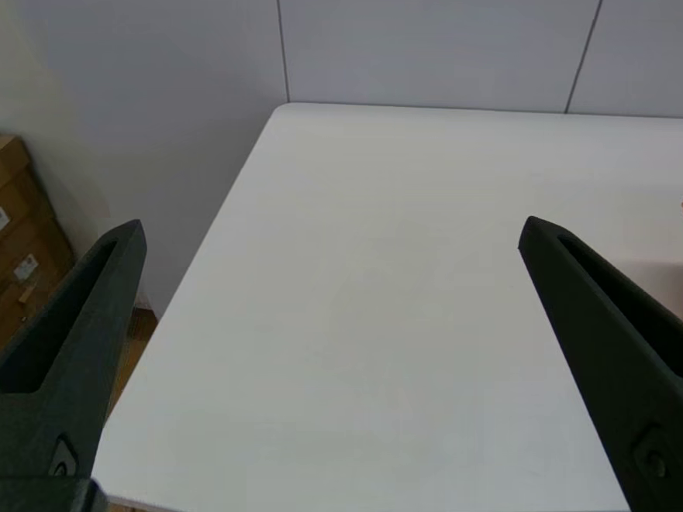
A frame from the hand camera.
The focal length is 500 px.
Which is at less depth: the spot at 210,388 or the spot at 319,203?
spot at 210,388
Estimate depth: the spot at 595,174. (Unit: centimeters)
62.7
Has the spot at 83,447 got more than 3 cm of space between it and the camera? (Y/N)
Y
How far is it from the spot at 319,203 over to the spot at 81,13 in centimeters?
52.1
